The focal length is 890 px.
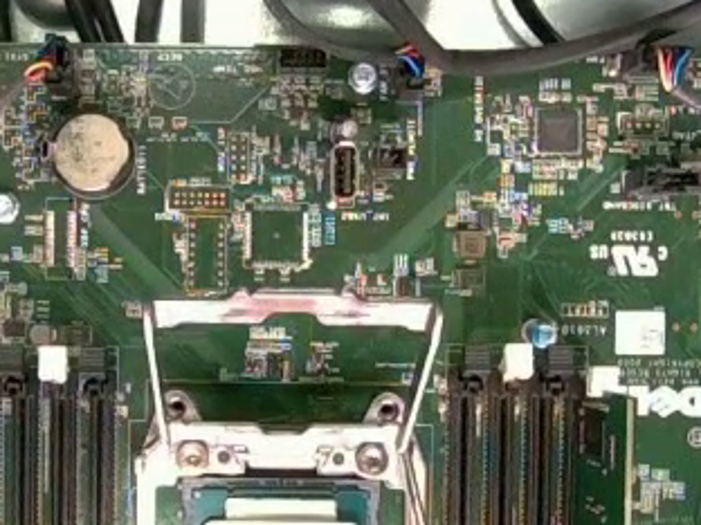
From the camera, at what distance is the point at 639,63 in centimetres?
24.1

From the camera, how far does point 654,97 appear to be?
0.248 meters

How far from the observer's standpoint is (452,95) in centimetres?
24.2

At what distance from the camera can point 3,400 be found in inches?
8.64

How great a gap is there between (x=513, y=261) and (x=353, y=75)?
65 millimetres

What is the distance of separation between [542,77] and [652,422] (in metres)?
0.096

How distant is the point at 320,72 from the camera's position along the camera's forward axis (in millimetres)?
237

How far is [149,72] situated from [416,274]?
0.290ft

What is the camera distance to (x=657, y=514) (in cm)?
24.3

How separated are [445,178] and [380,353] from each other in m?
0.049

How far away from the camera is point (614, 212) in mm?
245

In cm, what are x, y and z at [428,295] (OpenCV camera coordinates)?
(2.0, 0.9, 24.0)

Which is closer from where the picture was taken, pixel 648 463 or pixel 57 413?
pixel 57 413

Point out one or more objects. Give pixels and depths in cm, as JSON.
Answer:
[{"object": "motherboard", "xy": [515, 212], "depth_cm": 24.2}, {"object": "cpu cover", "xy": [290, 308], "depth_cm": 23.3}]

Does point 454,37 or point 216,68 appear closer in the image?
point 216,68

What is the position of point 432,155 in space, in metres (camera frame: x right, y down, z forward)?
(0.021, -0.028, 0.241)

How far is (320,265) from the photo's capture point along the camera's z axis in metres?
0.236

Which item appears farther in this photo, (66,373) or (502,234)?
(502,234)
